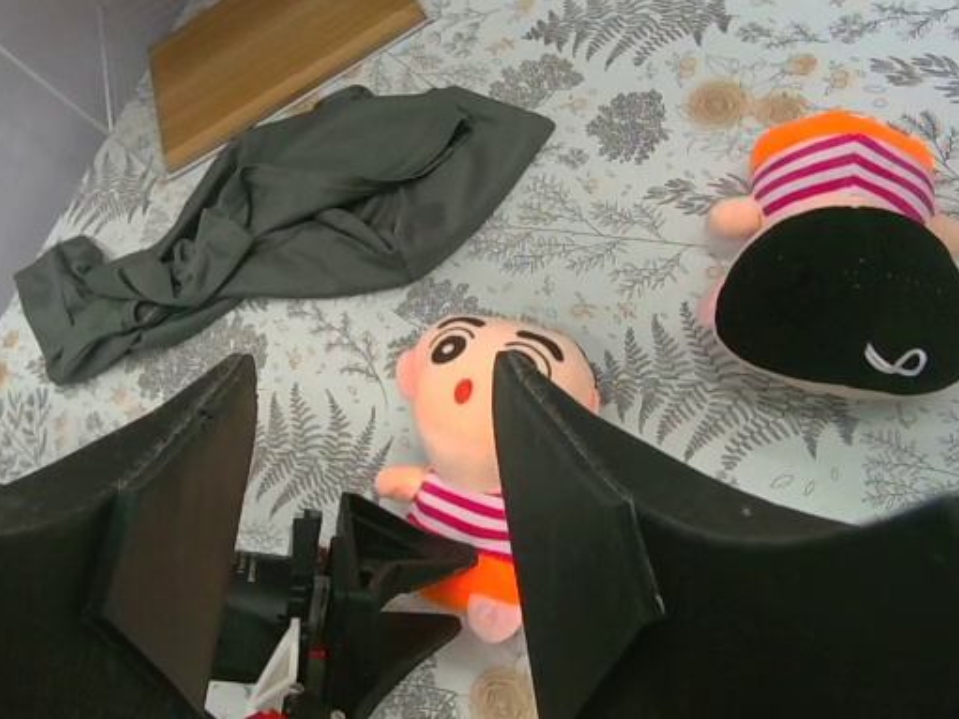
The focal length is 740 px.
1. If this photo were printed across a two-page spread, which page would the doll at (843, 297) be on, right or left?
A: right B: left
A
2. For someone standing behind the camera and looking the same way, is the doll to their right or left?
A: right B: left
A
